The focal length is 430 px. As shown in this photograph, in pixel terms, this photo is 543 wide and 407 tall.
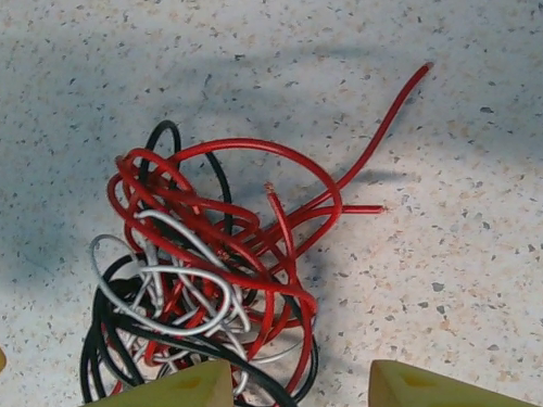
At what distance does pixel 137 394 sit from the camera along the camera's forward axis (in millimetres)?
74

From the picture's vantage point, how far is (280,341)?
18.3 cm

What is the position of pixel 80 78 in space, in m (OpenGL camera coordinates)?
(-0.103, 0.068, -0.238)

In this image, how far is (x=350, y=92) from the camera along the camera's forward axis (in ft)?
0.59

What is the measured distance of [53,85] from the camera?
0.25 m

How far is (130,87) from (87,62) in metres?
0.03

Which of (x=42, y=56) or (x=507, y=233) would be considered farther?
(x=42, y=56)

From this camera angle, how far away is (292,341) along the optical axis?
18.1 cm

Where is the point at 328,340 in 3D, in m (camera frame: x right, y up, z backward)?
(0.024, -0.058, -0.176)

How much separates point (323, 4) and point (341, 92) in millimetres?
40

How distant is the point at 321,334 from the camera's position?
177 millimetres

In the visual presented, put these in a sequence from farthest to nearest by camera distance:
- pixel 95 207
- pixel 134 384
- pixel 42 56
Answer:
pixel 42 56, pixel 95 207, pixel 134 384

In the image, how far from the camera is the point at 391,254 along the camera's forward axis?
0.17 metres

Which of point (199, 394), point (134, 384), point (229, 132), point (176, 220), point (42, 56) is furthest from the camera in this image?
point (42, 56)

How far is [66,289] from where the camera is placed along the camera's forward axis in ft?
0.77

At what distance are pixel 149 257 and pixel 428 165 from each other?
0.11 metres

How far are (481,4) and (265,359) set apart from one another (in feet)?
0.55

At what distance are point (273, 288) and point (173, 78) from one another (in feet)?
0.41

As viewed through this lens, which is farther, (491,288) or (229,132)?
(229,132)

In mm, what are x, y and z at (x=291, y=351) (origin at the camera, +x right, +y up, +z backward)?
(9, -64, -181)

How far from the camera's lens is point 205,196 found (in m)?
0.20

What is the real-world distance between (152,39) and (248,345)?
0.16 m

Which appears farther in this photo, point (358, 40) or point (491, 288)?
point (358, 40)
